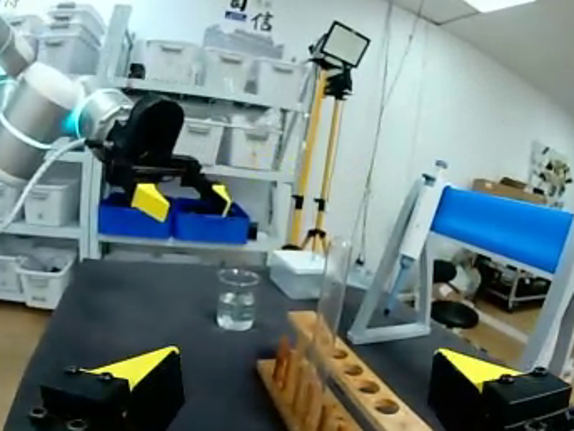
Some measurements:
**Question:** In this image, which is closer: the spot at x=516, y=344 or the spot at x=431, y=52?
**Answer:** Looks like the spot at x=516, y=344.

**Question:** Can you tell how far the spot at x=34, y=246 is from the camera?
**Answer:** 1.83 metres, roughly.

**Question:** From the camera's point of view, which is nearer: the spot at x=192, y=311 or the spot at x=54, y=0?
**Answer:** The spot at x=192, y=311 is in front.

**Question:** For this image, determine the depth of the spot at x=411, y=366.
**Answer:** About 0.46 metres from the camera.

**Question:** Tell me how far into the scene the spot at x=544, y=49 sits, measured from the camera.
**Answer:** Somewhere near 2.51 metres.

